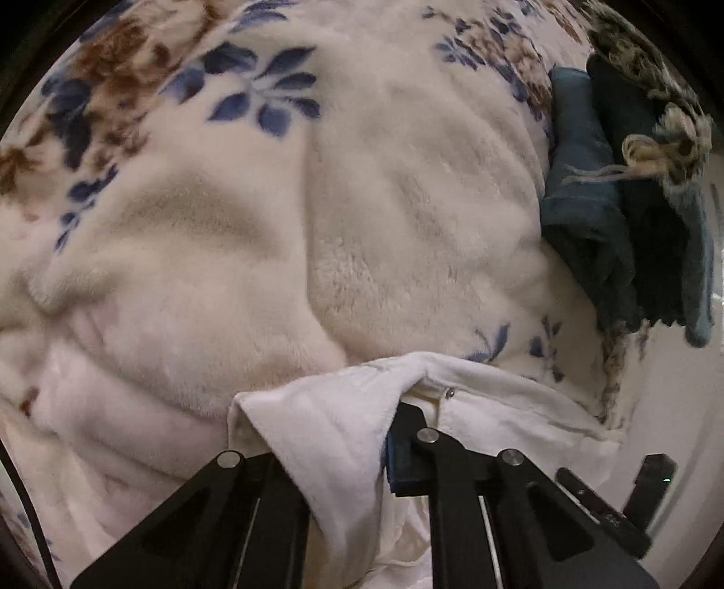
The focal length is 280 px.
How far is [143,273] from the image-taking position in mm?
77

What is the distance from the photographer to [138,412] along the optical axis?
0.250ft

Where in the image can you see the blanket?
(362, 227)

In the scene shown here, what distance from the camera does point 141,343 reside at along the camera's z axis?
75 millimetres

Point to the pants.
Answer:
(335,417)

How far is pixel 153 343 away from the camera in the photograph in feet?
0.252

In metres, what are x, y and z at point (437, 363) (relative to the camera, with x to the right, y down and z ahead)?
(0.030, 0.024, 0.112)

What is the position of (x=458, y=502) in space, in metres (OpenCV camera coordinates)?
(0.023, 0.049, 0.054)

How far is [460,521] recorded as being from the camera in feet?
0.157

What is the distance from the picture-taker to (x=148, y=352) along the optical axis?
0.248ft

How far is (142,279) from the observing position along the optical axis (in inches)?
3.03

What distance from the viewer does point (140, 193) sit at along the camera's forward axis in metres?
0.072
